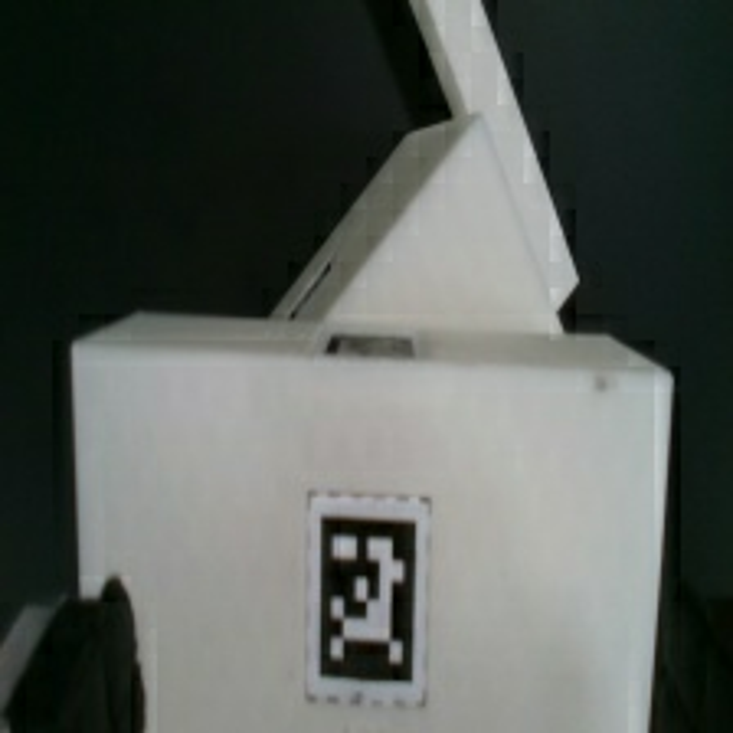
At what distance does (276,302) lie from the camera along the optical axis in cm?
27.3

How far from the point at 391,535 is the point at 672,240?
0.247 meters

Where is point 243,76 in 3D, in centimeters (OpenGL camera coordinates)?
(-6.5, 8.1, -26.2)

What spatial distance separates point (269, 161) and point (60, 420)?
0.132 m

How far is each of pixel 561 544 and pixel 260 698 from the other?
0.067m

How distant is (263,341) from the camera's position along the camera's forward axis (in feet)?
0.369

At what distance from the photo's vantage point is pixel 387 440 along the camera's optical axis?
0.107 m

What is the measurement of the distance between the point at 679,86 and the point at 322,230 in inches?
7.70

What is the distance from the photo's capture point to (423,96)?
10.55 inches

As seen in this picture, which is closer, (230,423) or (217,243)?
(230,423)

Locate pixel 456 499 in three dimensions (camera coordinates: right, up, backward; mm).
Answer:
(18, -16, -108)

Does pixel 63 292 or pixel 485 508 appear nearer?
pixel 485 508

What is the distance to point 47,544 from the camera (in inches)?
10.86

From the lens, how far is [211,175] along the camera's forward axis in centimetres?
26.6

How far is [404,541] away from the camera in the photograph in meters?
0.108

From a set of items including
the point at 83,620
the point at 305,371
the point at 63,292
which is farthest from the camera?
the point at 63,292

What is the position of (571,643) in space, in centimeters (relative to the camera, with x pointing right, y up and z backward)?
(4.2, -3.4, -11.0)

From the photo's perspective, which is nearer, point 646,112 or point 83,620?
point 83,620

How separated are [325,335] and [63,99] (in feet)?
0.671

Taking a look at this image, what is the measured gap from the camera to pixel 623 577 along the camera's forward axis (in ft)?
0.357

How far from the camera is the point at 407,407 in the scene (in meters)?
0.107

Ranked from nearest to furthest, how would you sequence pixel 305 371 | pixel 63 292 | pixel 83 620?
pixel 83 620, pixel 305 371, pixel 63 292

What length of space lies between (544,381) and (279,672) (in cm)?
6.6
